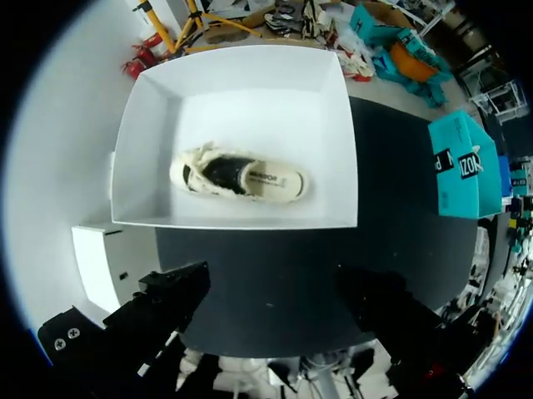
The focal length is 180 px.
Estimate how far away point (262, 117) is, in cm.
33.8
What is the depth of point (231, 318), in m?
0.35
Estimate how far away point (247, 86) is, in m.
0.32
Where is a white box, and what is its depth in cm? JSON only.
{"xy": [272, 101], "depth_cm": 33.8}
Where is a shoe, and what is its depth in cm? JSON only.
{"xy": [210, 169], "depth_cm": 27.9}
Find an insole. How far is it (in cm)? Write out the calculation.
Location: (271, 180)
Endpoints: (269, 199), (280, 164)
Size in the image = sqrt((280 - 269)**2 + (199 - 164)**2) = 37 px
Actual size ~ 6.5 cm
Depth = focal length * actual size / size in the image = 180 * 6.5 / 37 = 31.6 cm
